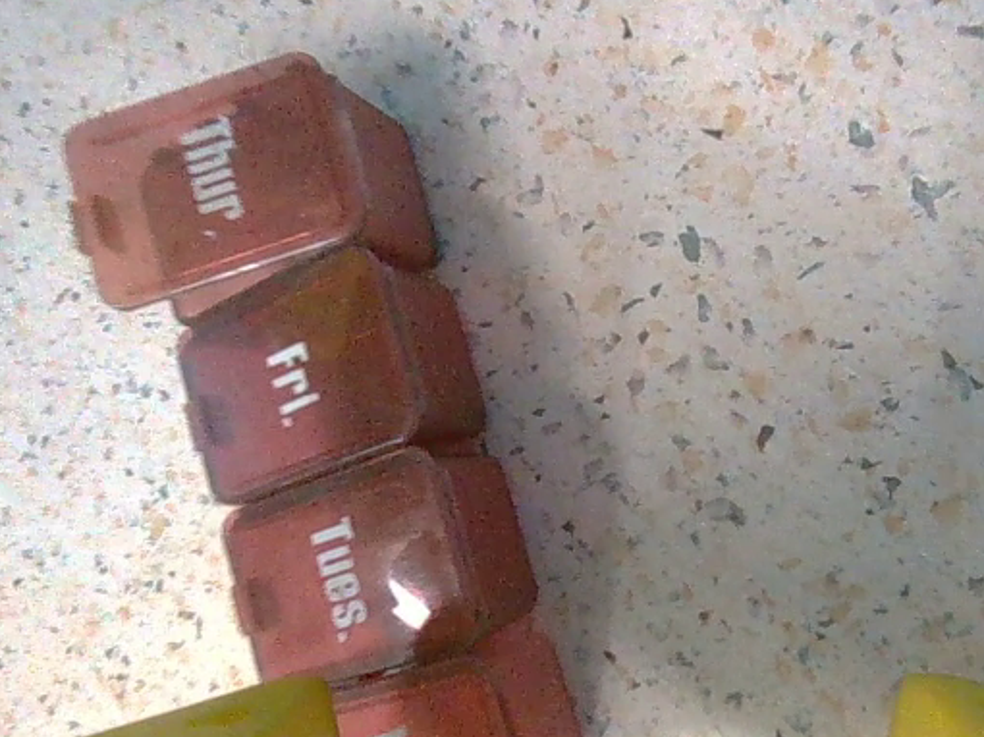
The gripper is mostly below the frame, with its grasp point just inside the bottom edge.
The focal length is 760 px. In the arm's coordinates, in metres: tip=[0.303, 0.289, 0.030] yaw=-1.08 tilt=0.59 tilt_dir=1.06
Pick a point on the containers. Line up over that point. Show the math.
Containers: pixel (328, 465)
Going straight down, the gripper lands at: (657, 670)
Offset right in the image ≈ -0.040 m
Offset up in the image ≈ 0.031 m
Image right, in the arm's axes = (cos(yaw), sin(yaw)) = (cos(-1.08), sin(-1.08)) = (0.471, -0.882)
Image up, in the arm's axes = (-sin(yaw), cos(yaw)) = (0.882, 0.471)
Move = offset right × image right + offset up × image up = -0.040 × (0.471, -0.882) + 0.031 × (0.882, 0.471) = (0.009, 0.050) m
Goal = tip + move = (0.303, 0.289) + (0.009, 0.050) = (0.312, 0.339) m
Distance to move = √(0.009² + 0.050²) = 0.051 m
Lined up before the move (within 0.02 m)? 0.051 ≥ 0.02, so no
